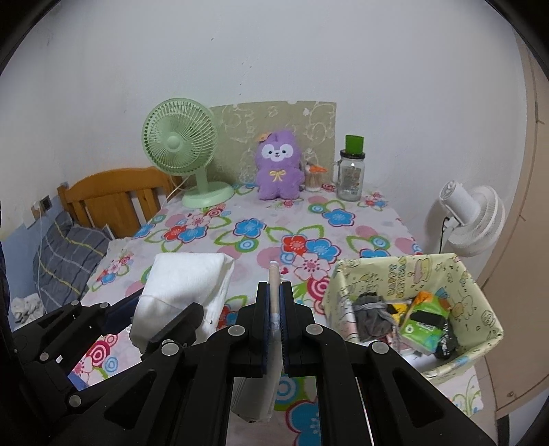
<question>Horizontal direction for moving the green packet to the purple plush toy? (left/right)
a) left
b) right</question>
<answer>a) left</answer>
<question>In the image, is the yellow cartoon-print fabric basket at pixel x=395, y=278 down or up with respect to the purple plush toy?
a) down
b) up</question>
<answer>a) down</answer>
<question>Which horizontal direction in the frame leads the purple plush toy to the yellow cartoon-print fabric basket at pixel x=395, y=278?
a) right
b) left</question>
<answer>a) right</answer>
